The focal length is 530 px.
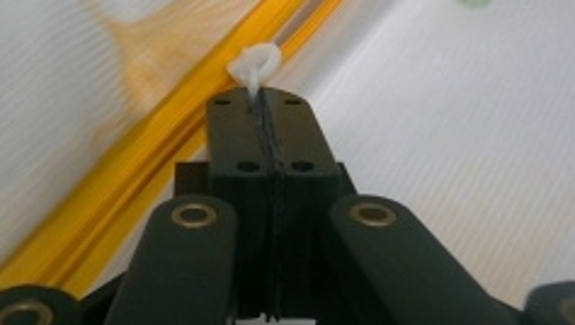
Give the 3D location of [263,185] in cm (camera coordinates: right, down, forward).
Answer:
(-0.4, 0.4, 8.3)

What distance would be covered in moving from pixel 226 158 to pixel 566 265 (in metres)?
0.102

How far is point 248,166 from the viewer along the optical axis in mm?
86

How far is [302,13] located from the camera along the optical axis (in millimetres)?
146

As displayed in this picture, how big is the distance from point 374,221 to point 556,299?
0.023 meters

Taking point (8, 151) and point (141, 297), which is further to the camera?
point (8, 151)

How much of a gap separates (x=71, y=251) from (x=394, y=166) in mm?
84

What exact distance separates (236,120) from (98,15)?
0.171 ft

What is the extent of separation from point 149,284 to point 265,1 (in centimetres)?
9.9

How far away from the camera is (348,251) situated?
6.9cm

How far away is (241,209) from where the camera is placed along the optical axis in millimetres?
83

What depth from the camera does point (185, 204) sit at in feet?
0.249

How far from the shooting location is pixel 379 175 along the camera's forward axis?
141mm

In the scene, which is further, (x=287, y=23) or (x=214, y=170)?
(x=287, y=23)

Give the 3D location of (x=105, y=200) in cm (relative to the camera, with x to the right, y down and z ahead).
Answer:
(-4.0, 0.8, 11.1)

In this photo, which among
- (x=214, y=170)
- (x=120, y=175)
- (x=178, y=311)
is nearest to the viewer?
(x=178, y=311)

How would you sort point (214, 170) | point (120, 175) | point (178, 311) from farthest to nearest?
point (120, 175)
point (214, 170)
point (178, 311)

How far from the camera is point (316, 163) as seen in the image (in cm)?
8.6

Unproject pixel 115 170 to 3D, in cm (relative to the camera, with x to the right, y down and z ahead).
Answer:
(-3.9, 0.2, 11.5)

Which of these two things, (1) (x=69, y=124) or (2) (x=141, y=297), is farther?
(1) (x=69, y=124)

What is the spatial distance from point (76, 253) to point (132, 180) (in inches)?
0.77

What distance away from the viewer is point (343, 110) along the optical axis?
0.148 meters

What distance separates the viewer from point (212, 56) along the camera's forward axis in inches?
5.18
